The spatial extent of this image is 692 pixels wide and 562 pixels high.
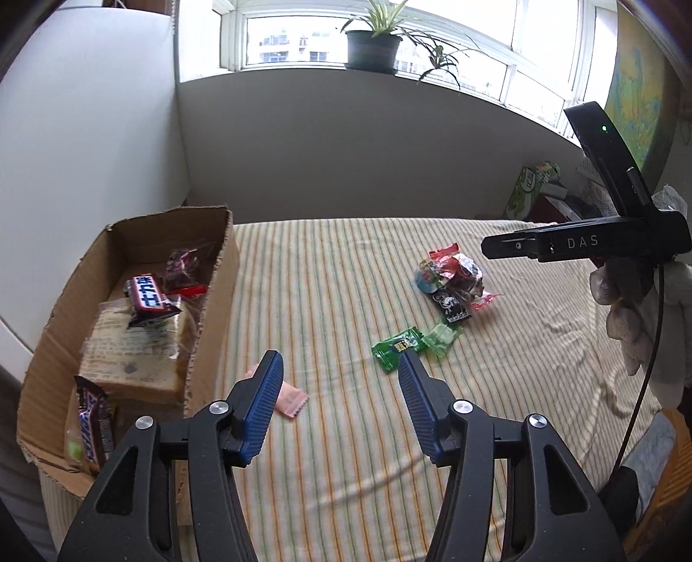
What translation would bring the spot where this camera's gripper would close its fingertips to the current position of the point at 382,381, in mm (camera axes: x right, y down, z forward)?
(32, 38, 64)

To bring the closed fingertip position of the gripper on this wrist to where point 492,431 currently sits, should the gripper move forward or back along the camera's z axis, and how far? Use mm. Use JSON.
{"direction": "back", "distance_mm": 70}

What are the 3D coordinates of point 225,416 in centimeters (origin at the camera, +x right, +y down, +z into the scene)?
(-3.6, 4.0, 7.0)

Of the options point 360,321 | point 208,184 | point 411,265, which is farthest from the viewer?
point 208,184

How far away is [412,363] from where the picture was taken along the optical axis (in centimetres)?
10.0

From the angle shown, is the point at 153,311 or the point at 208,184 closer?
the point at 153,311

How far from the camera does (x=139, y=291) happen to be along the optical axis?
15.2 centimetres

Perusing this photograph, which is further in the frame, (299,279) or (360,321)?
(299,279)

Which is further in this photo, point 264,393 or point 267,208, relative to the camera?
point 267,208

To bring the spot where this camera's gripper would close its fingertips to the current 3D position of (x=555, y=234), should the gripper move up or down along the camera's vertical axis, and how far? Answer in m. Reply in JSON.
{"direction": "up", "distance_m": 0.066}

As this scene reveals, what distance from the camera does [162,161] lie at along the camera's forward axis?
44.0 centimetres

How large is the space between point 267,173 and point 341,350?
0.60m

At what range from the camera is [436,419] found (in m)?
0.07

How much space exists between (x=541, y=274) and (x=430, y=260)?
0.20 meters

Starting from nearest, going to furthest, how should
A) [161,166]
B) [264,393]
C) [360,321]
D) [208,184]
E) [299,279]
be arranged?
[264,393]
[360,321]
[299,279]
[161,166]
[208,184]

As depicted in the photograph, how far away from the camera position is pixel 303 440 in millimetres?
156

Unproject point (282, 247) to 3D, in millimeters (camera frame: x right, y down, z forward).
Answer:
(-64, -42, 284)

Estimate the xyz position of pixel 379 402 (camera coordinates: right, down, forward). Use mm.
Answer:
(28, 85, 182)

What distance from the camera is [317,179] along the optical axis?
698 millimetres

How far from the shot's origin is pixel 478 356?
214 mm

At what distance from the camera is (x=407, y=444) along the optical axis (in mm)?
158

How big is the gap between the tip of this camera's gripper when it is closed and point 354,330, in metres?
0.09

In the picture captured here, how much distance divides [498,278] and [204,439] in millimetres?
330

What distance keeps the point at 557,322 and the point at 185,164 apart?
83.9 cm

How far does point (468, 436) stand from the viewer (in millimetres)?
60

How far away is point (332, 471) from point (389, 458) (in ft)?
0.13

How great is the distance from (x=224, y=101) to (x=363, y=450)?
28.14 inches
